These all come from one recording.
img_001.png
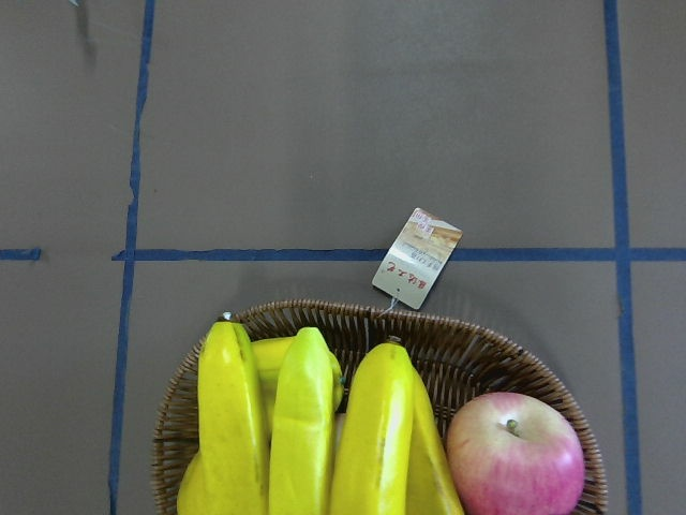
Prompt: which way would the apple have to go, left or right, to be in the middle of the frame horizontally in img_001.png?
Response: left

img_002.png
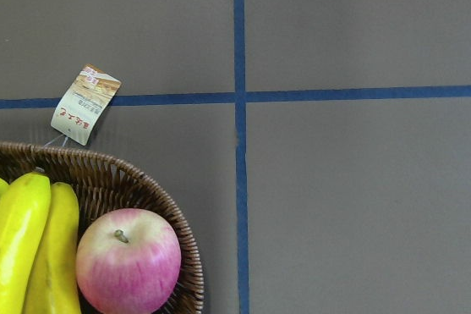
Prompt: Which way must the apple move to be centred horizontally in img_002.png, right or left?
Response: right

